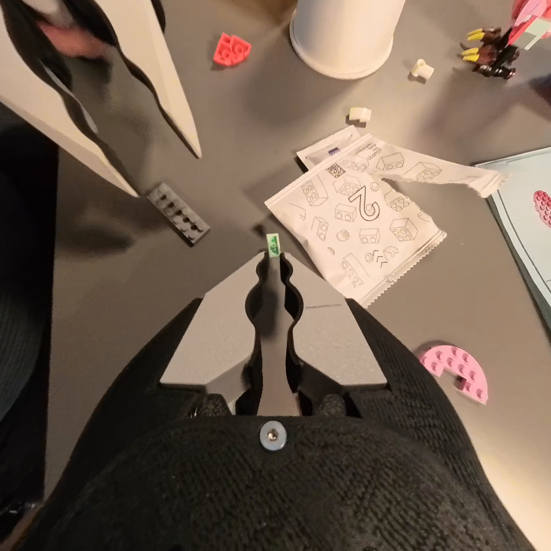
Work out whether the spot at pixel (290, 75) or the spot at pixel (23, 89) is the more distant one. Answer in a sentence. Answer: The spot at pixel (290, 75) is farther.
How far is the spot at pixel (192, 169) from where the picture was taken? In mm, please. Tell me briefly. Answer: Depth: 172 mm.
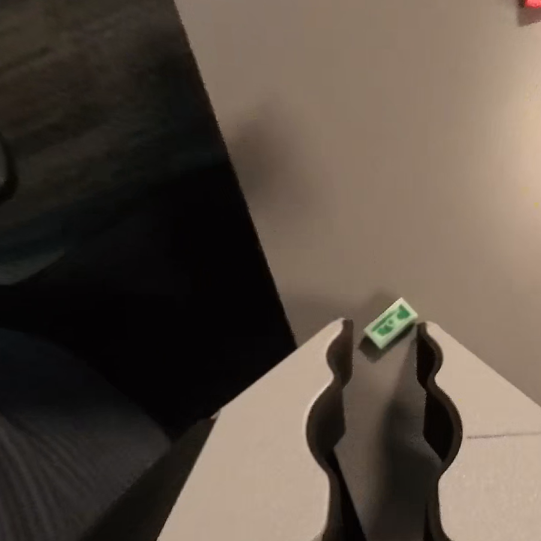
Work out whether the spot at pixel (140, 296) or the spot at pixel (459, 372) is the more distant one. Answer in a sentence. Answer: The spot at pixel (140, 296) is farther.
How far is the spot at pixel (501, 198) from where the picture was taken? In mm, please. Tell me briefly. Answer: Depth: 158 mm.
